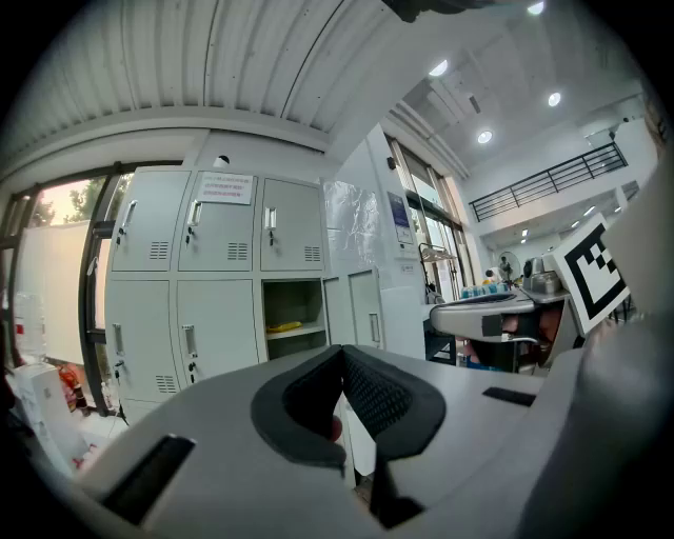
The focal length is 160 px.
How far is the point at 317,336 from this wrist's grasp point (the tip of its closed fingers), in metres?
0.797

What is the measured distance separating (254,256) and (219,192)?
0.971 feet

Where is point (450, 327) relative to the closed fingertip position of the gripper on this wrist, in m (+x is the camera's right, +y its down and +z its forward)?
(0.103, 0.005, 0.024)

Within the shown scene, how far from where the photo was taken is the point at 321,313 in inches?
30.19

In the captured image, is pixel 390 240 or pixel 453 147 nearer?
pixel 390 240

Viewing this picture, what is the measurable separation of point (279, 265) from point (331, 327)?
31.8 centimetres

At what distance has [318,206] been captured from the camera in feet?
2.345

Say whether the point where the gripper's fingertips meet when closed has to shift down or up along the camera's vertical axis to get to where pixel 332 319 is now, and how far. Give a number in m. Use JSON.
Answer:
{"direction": "down", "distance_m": 0.148}

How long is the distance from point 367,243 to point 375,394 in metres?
0.867

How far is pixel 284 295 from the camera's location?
0.936 m

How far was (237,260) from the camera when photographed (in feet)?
1.622

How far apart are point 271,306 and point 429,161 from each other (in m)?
6.294

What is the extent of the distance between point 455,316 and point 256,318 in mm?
544

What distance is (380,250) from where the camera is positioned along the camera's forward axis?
3.110 feet

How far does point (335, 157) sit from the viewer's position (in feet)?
4.849

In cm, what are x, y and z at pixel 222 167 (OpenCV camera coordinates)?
(-48.9, -42.9, 51.6)

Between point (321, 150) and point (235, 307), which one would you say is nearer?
point (235, 307)

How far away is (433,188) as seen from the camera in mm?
4064

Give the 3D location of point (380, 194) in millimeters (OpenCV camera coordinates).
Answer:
(509, -908, 1785)

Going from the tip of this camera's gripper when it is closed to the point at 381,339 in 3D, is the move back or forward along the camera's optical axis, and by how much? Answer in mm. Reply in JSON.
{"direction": "forward", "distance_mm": 341}

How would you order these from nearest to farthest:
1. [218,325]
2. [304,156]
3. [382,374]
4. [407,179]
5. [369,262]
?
[382,374], [218,325], [369,262], [304,156], [407,179]

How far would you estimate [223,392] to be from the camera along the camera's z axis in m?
0.048

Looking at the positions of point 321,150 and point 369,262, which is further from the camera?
point 321,150

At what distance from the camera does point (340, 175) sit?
1.522m

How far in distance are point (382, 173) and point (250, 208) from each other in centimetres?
202.8

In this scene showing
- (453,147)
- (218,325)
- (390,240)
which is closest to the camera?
(218,325)

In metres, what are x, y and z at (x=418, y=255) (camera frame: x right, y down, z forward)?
(1.033, -0.179, 1.924)
